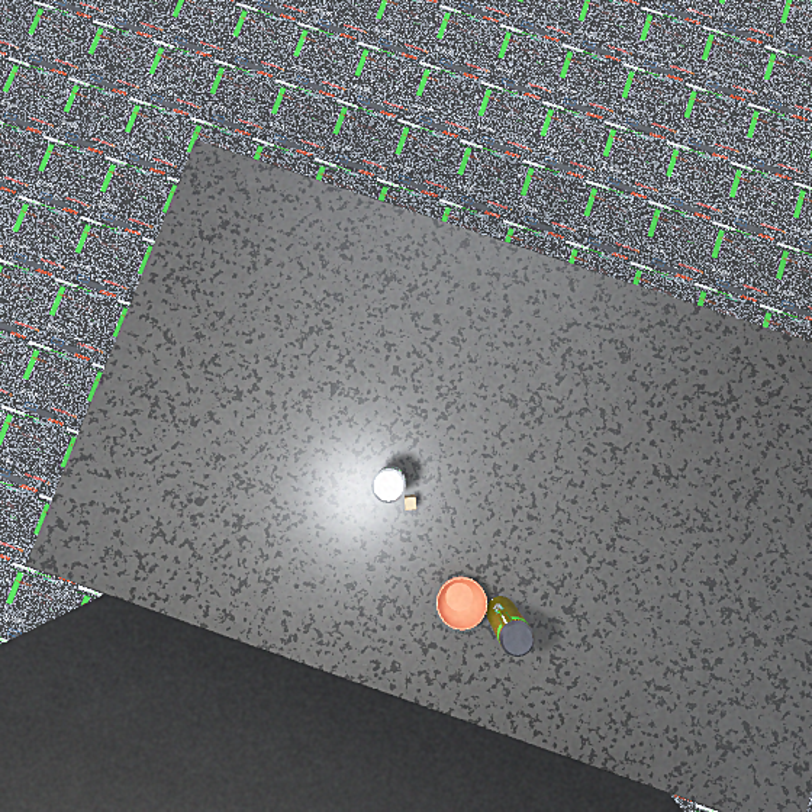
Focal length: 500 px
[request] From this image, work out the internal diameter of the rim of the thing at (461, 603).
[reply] 8 cm
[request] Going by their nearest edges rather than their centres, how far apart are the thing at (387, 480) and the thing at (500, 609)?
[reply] 25 cm
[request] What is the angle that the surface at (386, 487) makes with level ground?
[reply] 0°
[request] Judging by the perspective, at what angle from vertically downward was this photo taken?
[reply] 5°
